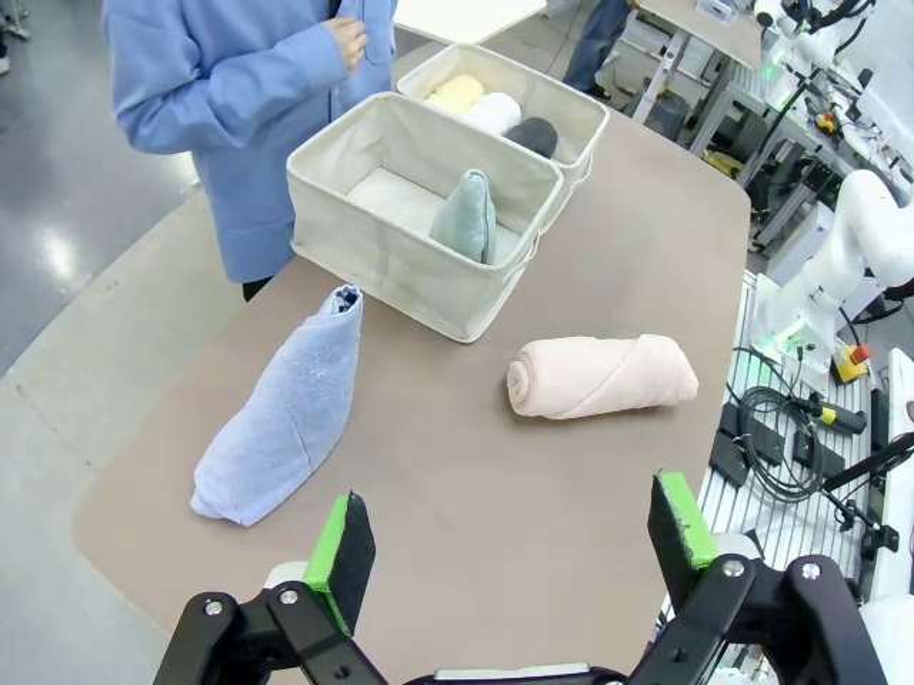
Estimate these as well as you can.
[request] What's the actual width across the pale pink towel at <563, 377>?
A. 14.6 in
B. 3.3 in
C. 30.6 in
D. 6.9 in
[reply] B.
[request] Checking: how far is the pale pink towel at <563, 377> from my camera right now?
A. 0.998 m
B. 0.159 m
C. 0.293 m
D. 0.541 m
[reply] D.
